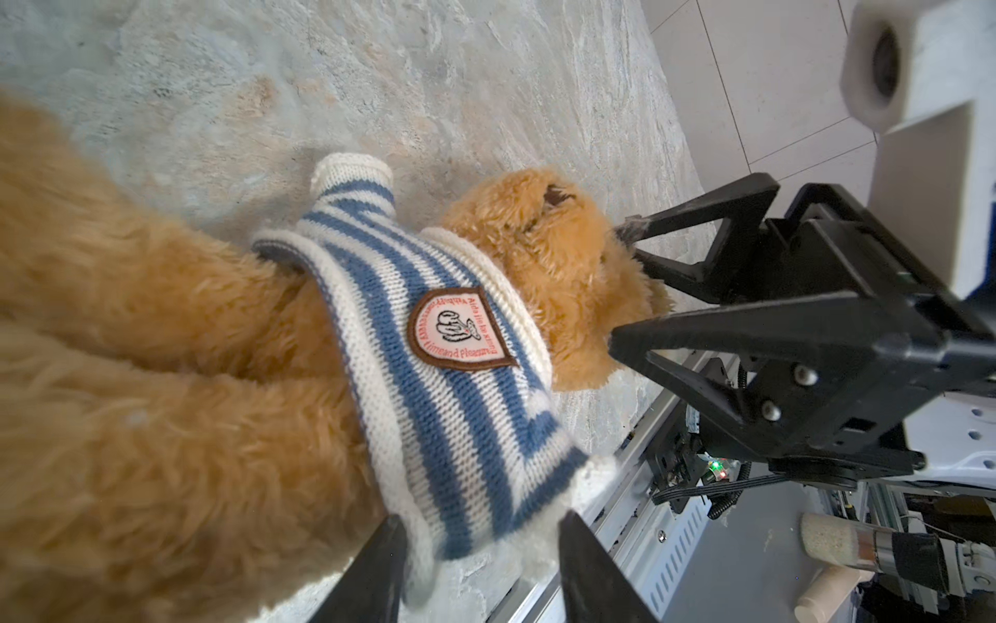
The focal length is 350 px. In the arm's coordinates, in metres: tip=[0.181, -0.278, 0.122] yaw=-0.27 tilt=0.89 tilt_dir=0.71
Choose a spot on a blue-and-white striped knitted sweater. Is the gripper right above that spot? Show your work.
Blue-and-white striped knitted sweater: pixel (447, 420)
Spot straight below the gripper: (353, 477)
Error right in the image ~ -0.003 m
Error up in the image ~ 0.027 m
Image right, in the arm's axes = (cos(yaw), sin(yaw)) = (cos(-0.27), sin(-0.27)) = (0.964, -0.267)
Image up, in the arm's axes = (-sin(yaw), cos(yaw)) = (0.267, 0.964)
Move = error right * image right + error up * image up = -0.003 * (0.964, -0.267) + 0.027 * (0.267, 0.964) = (0.004, 0.027) m
Target = tip + move = (0.181, -0.278) + (0.004, 0.027) = (0.185, -0.251) m
Length of the move = sqrt(0.004**2 + 0.027**2) = 0.027 m
Lined up (within 0.02 m)? 0.027 >= 0.02, so no
